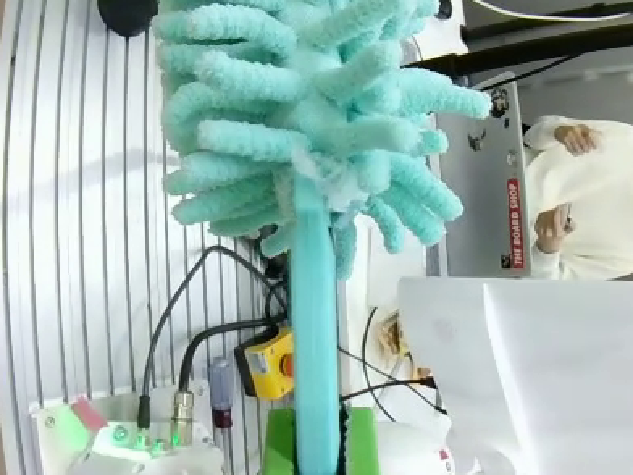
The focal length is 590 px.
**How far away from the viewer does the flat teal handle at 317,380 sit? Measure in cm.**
That's 12.5cm.

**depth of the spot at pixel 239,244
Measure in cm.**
79.6cm from the camera.

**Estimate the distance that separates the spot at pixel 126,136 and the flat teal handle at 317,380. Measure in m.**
0.599m or so.

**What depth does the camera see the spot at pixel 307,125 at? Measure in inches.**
Roughly 5.1in from the viewpoint.

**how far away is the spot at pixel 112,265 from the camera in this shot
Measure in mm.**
Depth: 625mm.

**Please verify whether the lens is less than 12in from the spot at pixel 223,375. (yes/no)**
No.

